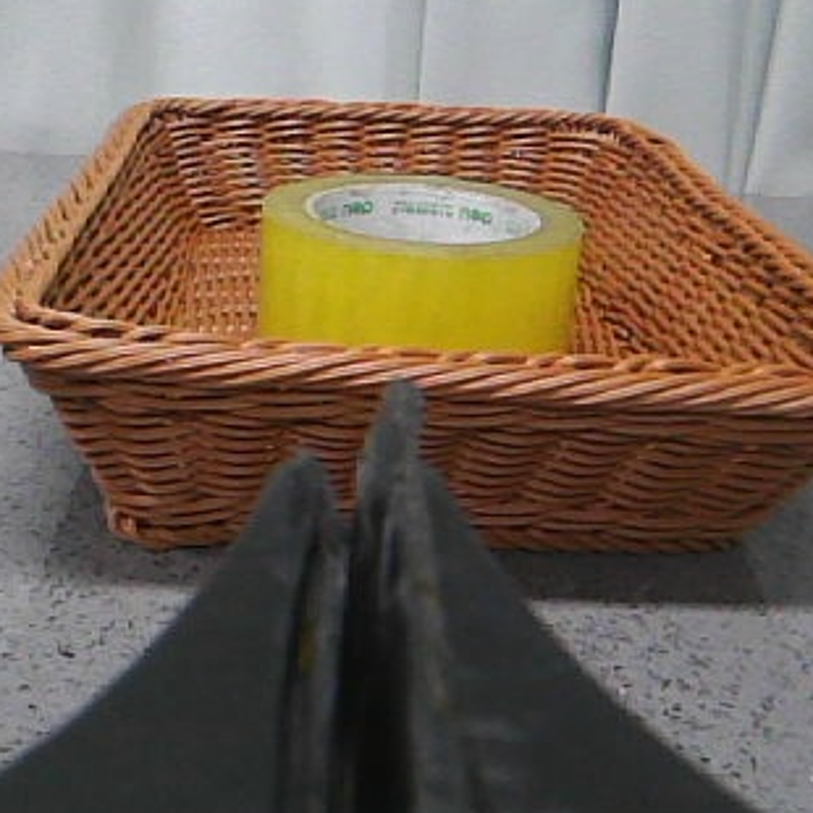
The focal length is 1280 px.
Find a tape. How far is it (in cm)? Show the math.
Location: (373, 258)
Edge pixels: (263, 254), (578, 269)
Size in the image = √((578 − 263)² + (269 − 254)²) = 315 px
Real size ≈ 10.3 cm
Distance = focal length × real size ÷ size in the image = 1280 × 10.3 ÷ 315 = 41.9 cm
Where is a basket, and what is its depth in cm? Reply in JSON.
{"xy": [688, 426], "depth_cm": 30.6}
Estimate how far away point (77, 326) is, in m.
0.299
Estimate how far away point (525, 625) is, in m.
0.088
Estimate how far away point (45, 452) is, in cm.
39.0
